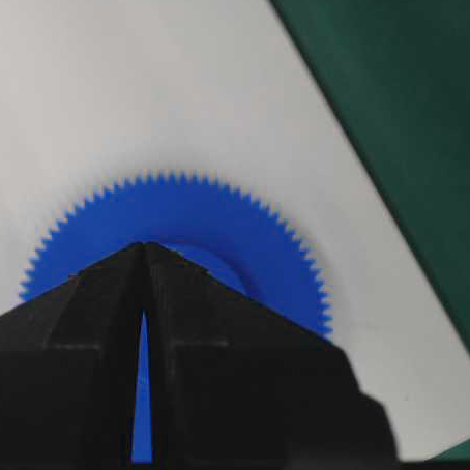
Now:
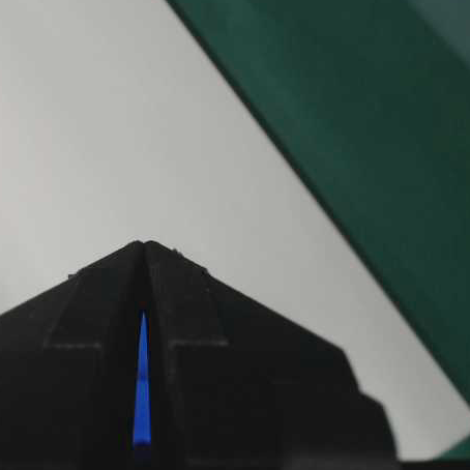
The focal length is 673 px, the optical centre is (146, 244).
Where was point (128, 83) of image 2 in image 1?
[170, 11]
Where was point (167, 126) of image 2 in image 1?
[207, 66]
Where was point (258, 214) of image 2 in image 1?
[294, 175]
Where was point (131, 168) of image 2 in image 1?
[165, 108]
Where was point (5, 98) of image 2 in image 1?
[33, 12]
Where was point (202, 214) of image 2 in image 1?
[235, 168]
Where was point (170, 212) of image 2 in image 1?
[201, 162]
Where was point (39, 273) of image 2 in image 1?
[57, 212]
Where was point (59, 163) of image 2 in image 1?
[87, 92]
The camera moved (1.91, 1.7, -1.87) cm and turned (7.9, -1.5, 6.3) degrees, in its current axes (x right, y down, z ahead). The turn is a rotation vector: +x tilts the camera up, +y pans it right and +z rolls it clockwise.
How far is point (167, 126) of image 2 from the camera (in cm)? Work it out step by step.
Match in image 1: (207, 66)
Lens distortion: small
Without the rotation = (207, 66) rotated by (-7.9, 1.5, -6.3) degrees = (209, 156)
Shift in x = 209 − 167 = 42 px
Pixels from centre = 209 − 146 = 63 px
Depth = (focal length × move right − pixels from centre × move ahead) / shift = (673 × 1.91 − 63 × (-1.87)) / 42 = (1285.43 − (-117.81)) / 42 = 1403.24 / 42 = 33.4 cm
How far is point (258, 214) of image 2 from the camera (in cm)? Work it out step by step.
Match in image 1: (294, 175)
Lens distortion: small
Without the rotation = (294, 175) rotated by (-7.9, 1.5, -6.3) degrees = (308, 251)
Shift in x = 308 − 258 = 50 px
Pixels from centre = 308 − 146 = 162 px
Depth = (focal length × move right − pixels from centre × move ahead) / shift = (673 × 1.91 − 162 × (-1.87)) / 50 = (1285.43 − (-302.94)) / 50 = 1588.37 / 50 = 31.8 cm
